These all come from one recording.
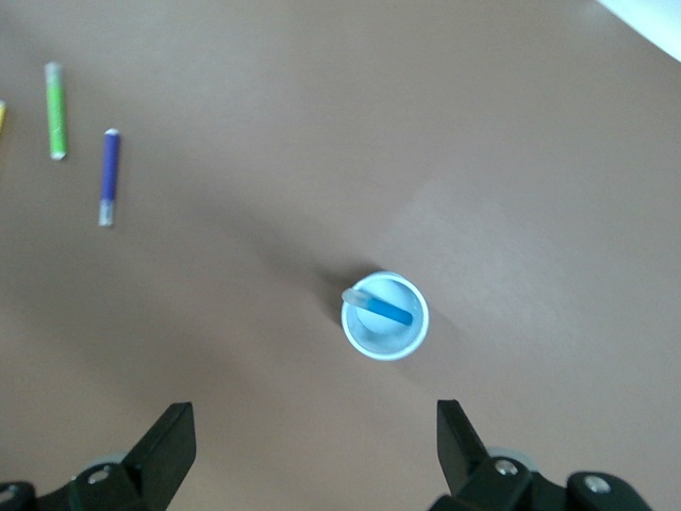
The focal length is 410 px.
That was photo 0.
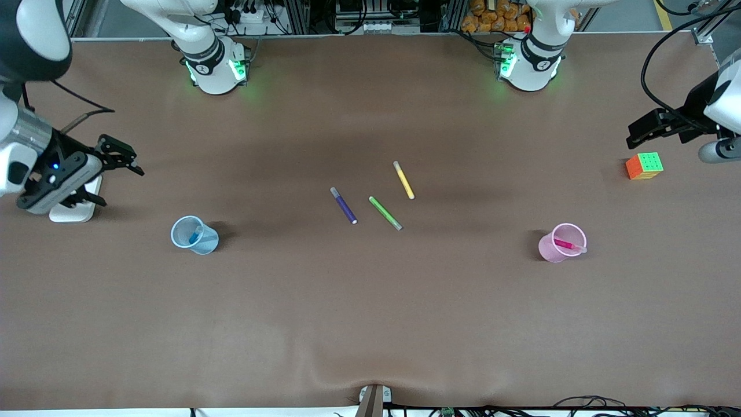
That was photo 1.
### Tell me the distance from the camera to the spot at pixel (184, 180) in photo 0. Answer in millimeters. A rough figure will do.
561

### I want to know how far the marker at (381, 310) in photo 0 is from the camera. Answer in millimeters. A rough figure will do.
462

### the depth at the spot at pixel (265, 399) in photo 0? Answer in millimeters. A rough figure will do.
548

